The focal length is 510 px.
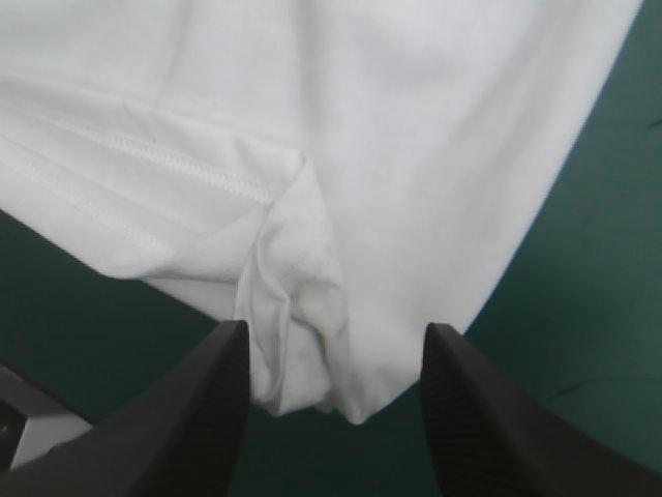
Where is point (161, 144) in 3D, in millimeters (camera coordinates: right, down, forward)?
(-56, -27, 172)

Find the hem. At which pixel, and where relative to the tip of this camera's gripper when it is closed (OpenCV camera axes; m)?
(300, 331), offset (-0.010, 0.001, 0.037)

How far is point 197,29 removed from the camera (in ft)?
0.543

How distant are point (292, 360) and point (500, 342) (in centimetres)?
6.4

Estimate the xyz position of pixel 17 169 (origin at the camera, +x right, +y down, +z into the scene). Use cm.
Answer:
(-11.3, -2.0, 18.6)

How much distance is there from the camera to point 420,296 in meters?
0.160

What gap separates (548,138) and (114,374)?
171mm

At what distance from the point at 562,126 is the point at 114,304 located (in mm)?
161

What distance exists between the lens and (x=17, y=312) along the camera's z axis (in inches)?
7.99

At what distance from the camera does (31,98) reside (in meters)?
0.184

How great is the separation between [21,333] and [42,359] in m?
0.014

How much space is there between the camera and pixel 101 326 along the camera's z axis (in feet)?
0.635

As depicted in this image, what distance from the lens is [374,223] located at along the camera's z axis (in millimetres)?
159

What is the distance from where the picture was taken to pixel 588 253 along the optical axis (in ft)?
0.483

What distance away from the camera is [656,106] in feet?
0.453
